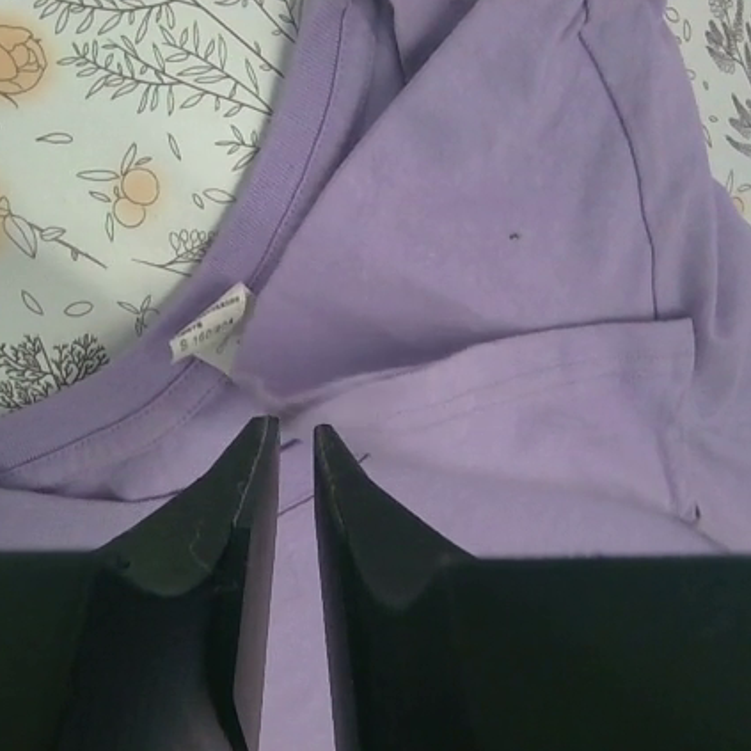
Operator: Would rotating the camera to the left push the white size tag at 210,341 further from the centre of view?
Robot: no
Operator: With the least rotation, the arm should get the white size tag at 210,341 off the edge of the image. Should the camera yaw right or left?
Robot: right
